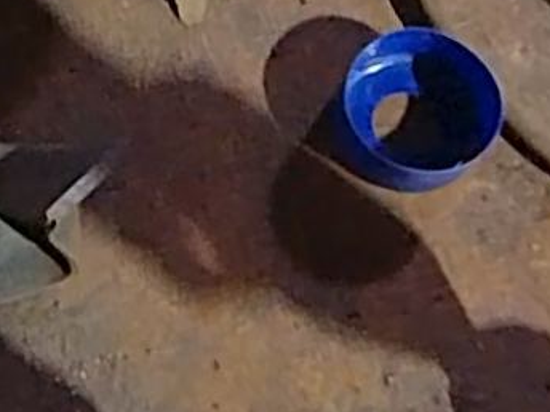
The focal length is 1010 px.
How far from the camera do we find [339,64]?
0.55 metres

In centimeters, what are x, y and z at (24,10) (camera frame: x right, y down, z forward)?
(-13.8, -10.9, 54.1)

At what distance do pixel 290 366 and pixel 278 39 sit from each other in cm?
17.8

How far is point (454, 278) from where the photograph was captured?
53.3 cm

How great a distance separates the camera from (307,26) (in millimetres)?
561

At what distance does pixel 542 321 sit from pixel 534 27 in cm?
16.3

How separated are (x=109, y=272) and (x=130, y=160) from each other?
0.199 ft

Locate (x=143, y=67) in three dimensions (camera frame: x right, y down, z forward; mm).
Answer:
(-72, -75, 541)

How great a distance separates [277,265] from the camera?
0.52 m

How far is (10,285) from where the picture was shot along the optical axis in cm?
49.0

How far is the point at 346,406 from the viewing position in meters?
0.51

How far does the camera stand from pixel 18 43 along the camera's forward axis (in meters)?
0.53

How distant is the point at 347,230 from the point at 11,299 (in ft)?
0.57

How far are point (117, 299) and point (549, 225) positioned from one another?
8.92 inches

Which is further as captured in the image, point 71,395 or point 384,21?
point 384,21

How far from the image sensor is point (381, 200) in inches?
21.13

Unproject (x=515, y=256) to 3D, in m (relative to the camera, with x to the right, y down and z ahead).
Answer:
(0.122, 0.025, 0.542)

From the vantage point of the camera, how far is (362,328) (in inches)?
20.38

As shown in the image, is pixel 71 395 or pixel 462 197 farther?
pixel 462 197

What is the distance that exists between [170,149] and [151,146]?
0.01 metres
